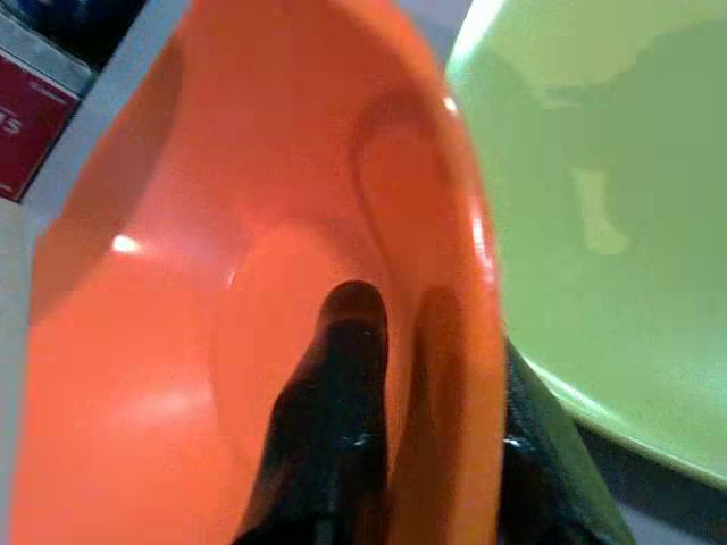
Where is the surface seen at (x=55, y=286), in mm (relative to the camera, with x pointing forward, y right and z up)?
(179, -120, -7)

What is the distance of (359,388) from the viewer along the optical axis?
0.210ft

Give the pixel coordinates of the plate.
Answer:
(592, 172)

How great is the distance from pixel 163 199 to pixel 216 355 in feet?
0.20

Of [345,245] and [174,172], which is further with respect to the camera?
[174,172]

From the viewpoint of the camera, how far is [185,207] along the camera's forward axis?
16.8cm

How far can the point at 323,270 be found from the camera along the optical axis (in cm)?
12.9

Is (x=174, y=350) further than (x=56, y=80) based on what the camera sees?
No

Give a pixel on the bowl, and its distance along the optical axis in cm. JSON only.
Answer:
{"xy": [205, 283], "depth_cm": 17.1}

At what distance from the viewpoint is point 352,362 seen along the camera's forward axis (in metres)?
0.07

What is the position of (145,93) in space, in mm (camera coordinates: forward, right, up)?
(154, -73, 59)

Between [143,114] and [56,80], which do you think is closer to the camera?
[143,114]

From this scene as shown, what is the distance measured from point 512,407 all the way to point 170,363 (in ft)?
0.47

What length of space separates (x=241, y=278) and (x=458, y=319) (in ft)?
0.38

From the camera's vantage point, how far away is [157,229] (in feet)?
0.57

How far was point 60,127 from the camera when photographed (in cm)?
50.7

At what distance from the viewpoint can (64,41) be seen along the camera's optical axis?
0.50m

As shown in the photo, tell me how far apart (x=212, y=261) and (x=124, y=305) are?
0.04m

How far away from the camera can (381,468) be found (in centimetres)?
6.2
